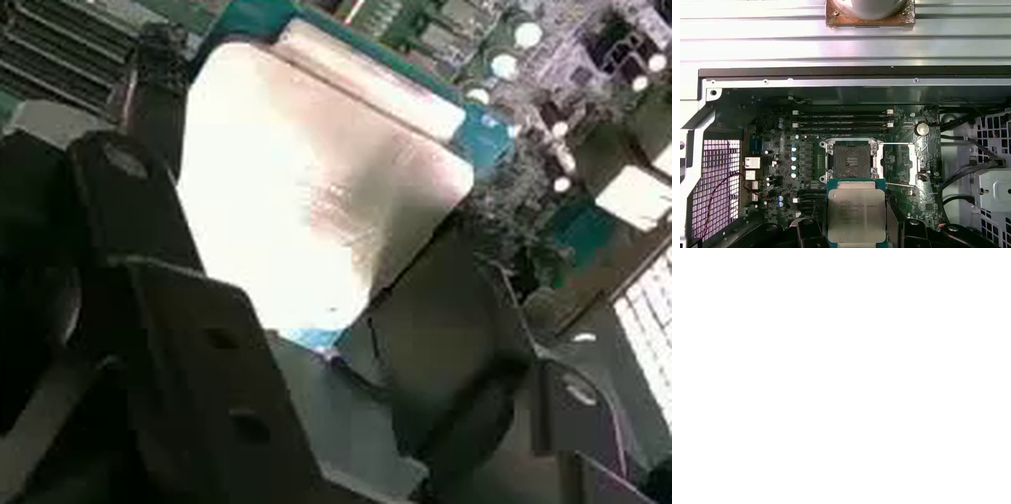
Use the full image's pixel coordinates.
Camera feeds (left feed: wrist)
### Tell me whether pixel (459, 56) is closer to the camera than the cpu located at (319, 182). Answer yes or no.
no

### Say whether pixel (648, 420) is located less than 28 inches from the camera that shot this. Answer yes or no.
yes

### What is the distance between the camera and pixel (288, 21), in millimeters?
I'd say 135 millimeters.

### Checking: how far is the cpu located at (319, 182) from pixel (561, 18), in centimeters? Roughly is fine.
About 20 centimeters.

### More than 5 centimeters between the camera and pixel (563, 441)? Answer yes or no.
yes

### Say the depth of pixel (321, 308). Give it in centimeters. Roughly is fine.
I'd say 16 centimeters.

